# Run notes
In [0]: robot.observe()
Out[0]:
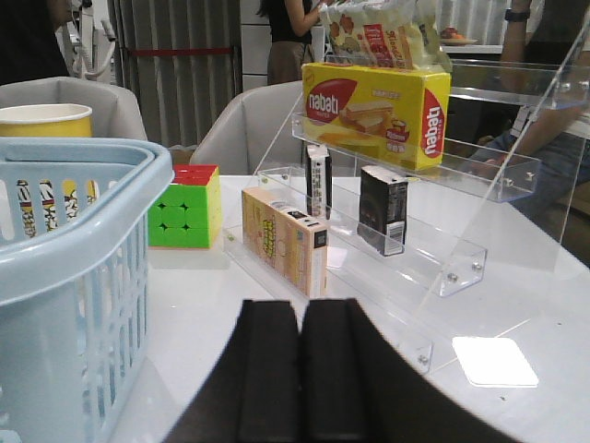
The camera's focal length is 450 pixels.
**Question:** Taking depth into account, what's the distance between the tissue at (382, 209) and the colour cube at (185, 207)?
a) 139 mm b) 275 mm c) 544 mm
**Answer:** b

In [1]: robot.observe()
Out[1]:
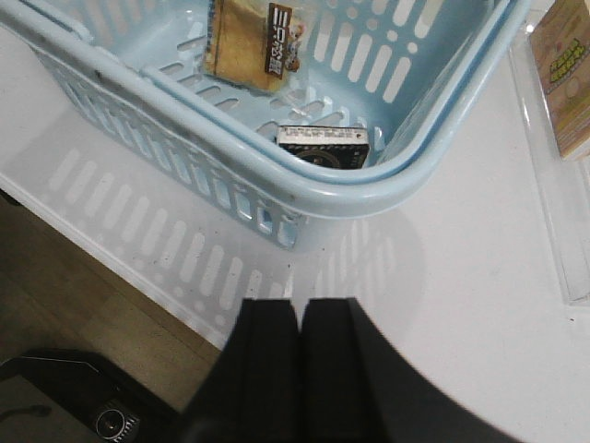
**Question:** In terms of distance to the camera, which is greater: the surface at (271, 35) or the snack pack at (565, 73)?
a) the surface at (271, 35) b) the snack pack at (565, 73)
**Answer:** b

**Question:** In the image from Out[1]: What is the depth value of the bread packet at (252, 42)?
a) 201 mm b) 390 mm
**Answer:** b

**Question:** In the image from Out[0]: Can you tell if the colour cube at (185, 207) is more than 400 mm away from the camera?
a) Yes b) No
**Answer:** a

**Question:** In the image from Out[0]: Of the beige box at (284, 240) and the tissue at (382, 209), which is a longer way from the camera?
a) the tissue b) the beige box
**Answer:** b

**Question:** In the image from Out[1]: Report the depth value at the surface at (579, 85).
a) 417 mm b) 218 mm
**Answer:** a

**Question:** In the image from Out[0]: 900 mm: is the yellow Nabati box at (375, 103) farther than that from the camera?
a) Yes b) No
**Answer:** b

